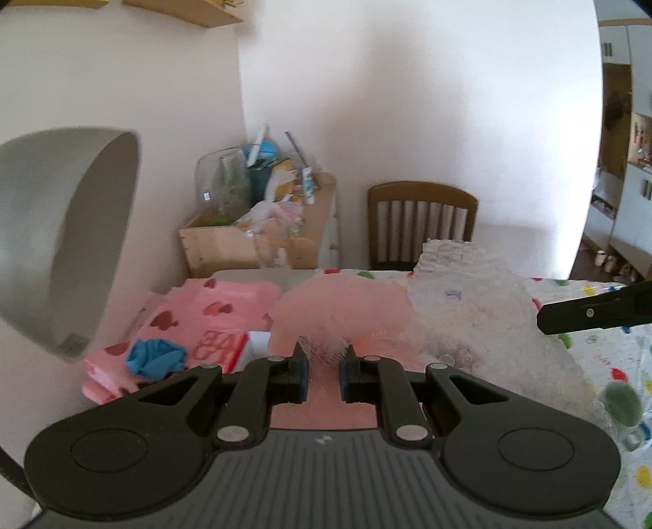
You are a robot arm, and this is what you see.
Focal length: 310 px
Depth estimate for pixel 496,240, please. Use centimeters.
122.7 centimeters

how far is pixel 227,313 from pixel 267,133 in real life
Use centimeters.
83.7 centimeters

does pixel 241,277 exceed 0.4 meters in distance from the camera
Yes

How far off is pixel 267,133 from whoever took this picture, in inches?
43.2 inches

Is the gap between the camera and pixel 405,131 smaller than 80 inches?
Yes

